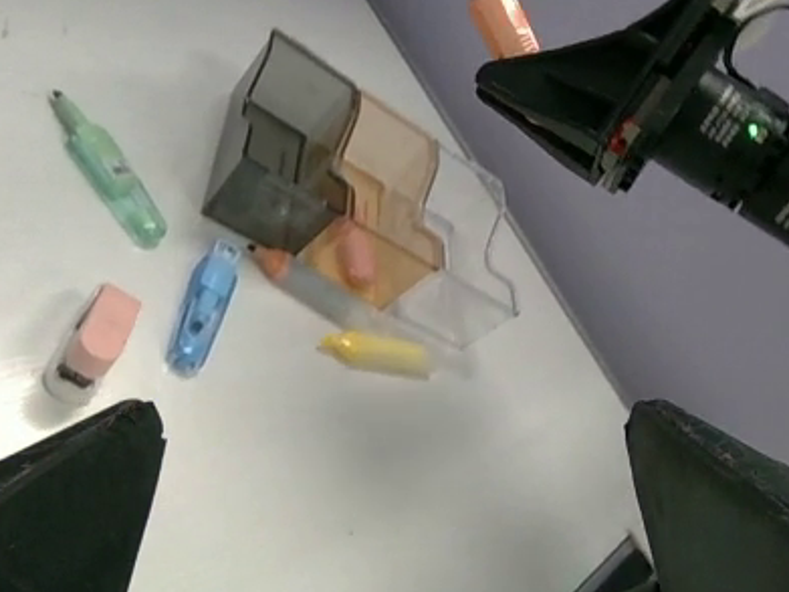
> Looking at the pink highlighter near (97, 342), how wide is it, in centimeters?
Roughly 2.6 cm.
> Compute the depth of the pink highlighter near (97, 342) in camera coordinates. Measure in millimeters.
That's 381 mm.
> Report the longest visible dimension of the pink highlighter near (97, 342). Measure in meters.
around 0.064 m
